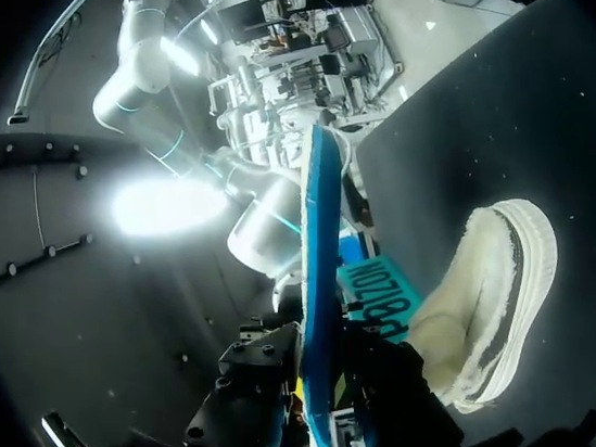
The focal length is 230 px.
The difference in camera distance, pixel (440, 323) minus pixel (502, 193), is 1 inch.
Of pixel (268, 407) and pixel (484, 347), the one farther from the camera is pixel (484, 347).
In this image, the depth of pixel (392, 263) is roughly 23 inches.
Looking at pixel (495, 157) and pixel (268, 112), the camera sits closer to pixel (495, 157).
